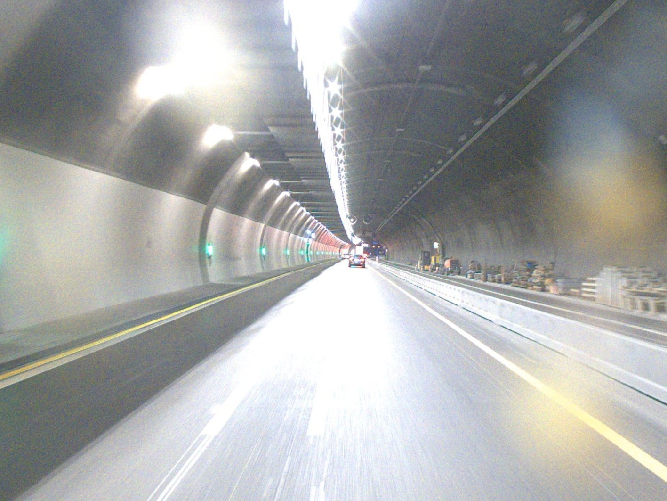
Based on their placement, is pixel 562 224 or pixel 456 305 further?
pixel 562 224

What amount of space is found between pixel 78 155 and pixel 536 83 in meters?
16.1

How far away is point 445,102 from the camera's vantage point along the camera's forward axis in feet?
110

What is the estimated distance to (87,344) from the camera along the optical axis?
1229 cm

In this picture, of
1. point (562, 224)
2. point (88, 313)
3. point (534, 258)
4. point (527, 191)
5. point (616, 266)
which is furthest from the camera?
point (534, 258)

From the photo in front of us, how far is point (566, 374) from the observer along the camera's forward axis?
9.80m

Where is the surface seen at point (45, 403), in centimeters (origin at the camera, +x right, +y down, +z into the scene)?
(-290, 147, 782)

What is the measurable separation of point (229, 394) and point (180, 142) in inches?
574

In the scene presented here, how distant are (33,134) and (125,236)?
703cm

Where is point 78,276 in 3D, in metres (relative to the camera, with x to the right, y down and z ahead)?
(-5.53, 0.53, 16.76)

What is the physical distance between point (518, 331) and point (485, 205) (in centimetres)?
3804

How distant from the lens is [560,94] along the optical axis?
84.7 ft

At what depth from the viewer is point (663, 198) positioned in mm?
25072

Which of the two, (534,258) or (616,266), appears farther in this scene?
(534,258)

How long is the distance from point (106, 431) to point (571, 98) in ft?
72.6

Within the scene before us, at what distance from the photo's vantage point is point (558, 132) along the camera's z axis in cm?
2974

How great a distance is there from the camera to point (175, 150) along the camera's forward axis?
22214 millimetres

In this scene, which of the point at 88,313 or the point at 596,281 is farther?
the point at 596,281

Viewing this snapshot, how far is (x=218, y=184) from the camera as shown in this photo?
2980 centimetres

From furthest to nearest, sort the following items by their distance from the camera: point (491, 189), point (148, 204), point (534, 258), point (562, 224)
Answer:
point (491, 189), point (534, 258), point (562, 224), point (148, 204)

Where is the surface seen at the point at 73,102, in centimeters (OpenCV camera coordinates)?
(-482, -261, 1432)

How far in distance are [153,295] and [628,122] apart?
15.6 meters

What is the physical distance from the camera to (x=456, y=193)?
59.2m
